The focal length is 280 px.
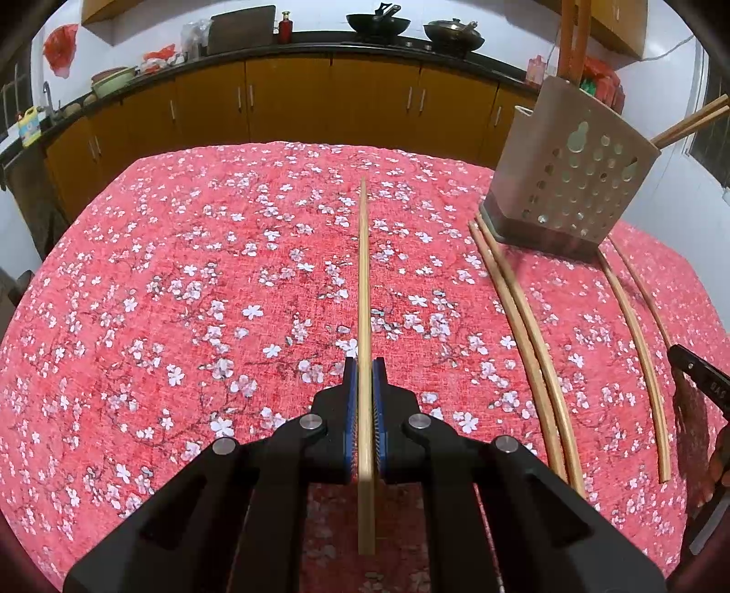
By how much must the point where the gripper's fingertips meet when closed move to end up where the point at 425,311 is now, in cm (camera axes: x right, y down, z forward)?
(3.5, -2.6, 2.7)

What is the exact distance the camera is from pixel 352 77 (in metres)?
0.928

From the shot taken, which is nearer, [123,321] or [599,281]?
[123,321]

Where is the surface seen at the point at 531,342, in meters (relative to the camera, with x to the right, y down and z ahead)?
(0.104, 0.029, 0.151)

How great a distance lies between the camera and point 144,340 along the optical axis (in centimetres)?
12.3

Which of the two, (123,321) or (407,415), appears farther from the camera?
(123,321)

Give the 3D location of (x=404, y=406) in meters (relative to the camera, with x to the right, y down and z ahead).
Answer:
(0.013, 0.034, 0.083)

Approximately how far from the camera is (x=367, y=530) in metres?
0.080

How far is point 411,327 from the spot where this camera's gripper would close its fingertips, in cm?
3.6

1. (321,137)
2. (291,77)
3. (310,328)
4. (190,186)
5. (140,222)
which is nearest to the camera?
(310,328)

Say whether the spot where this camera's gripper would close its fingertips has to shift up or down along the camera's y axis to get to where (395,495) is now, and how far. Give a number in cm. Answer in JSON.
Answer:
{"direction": "down", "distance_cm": 4.7}

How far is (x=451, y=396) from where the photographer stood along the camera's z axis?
126mm

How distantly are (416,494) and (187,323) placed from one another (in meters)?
0.143

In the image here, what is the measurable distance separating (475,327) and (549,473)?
11.0 cm

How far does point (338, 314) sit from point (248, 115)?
4.311 feet

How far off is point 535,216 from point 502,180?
0.040 meters

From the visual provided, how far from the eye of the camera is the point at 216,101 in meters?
0.929

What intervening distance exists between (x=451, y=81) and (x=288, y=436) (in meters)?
1.366

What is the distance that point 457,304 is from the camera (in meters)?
0.163

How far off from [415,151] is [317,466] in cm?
140.5

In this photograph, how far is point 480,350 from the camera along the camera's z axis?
14.4 centimetres

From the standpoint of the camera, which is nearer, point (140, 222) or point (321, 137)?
point (140, 222)

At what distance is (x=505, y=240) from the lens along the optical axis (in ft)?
0.693

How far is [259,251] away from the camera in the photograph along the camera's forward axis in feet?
0.573

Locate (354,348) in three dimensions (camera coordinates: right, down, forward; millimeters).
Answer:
(-5, 26, 138)

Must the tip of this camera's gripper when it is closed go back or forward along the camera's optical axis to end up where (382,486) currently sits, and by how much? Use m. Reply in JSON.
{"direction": "back", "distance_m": 0.033}

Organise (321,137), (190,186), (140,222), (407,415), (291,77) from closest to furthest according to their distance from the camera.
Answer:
(407,415), (140,222), (190,186), (291,77), (321,137)
